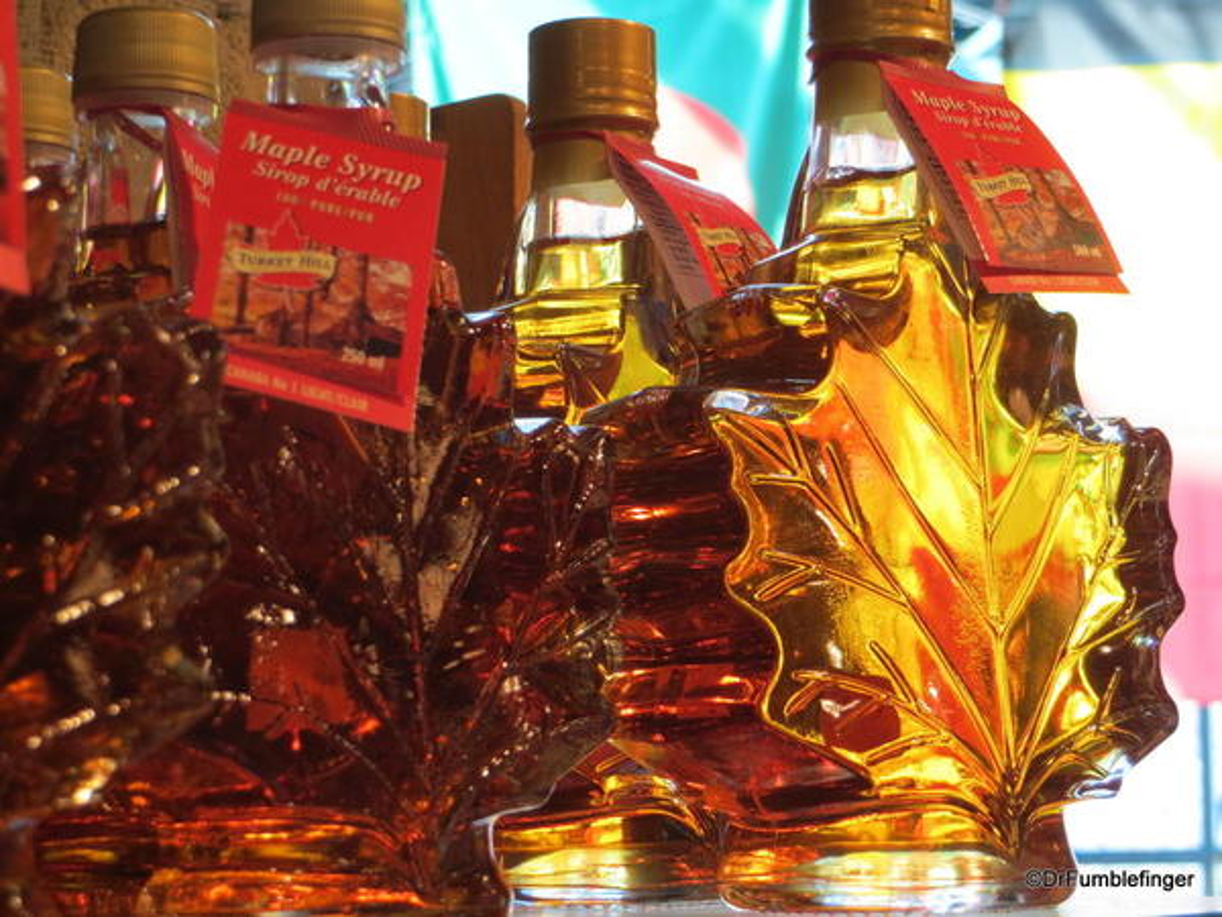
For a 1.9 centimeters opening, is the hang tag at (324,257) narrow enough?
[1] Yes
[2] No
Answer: [2]
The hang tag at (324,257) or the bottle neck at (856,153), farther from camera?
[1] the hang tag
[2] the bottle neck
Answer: [2]
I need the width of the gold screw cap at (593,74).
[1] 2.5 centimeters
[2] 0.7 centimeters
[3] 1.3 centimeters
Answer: [1]
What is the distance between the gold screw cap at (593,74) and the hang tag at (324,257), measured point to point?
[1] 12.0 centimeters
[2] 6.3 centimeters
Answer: [1]
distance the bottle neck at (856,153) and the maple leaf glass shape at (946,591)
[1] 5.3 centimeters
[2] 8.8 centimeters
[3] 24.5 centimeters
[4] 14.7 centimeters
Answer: [2]
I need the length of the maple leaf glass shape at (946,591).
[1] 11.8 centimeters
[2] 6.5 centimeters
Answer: [1]
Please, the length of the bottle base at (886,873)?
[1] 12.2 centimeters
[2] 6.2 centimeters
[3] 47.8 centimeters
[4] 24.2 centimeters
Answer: [2]
